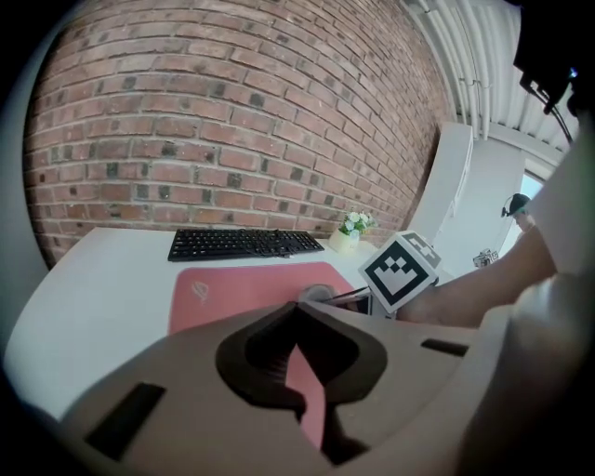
[request] Tell me the distance from the viewpoint to the surface at (401, 315). Report lengths in inches. Use a full sentence.
[reply] Looking through the camera, the surface at (401, 315) is about 4.9 inches away.
[request] Where along the depth axis is the surface at (178, 154), counting from the camera, in inches? Use a full sentence.
[reply] From where the picture was taken, the surface at (178, 154) is about 10.4 inches away.
[request] What is the distance between the camera and the surface at (367, 257), in inches? Tell me briefly.
[reply] The camera depth at the surface at (367, 257) is 22.3 inches.
[request] I want the one farther from the camera, the surface at (214, 273) or the surface at (271, 231). Use a full sentence.
[reply] Of the surface at (214, 273) and the surface at (271, 231), the camera is farther from the surface at (271, 231).
[request] Of the surface at (416, 266) and the surface at (207, 326), is the latter farther from the camera? Write 1 for yes and 0 for no.
[reply] 0
[request] In three-dimensional space, how far apart are the surface at (178, 154) and the surface at (207, 326), in inches? Use a full sentence.
[reply] The vector from the surface at (178, 154) to the surface at (207, 326) has a length of 16.3 inches.
[request] How long would a straight line from the surface at (367, 257) to the surface at (214, 273) be, in inches? Use a full sentence.
[reply] distance from the surface at (367, 257) to the surface at (214, 273) is roughly 22.5 inches
[request] Measure the surface at (271, 231) to the surface at (416, 266), straight line. Report lengths in inches. Use a full sentence.
[reply] The 3D distance between the surface at (271, 231) and the surface at (416, 266) comes to 16.1 inches.
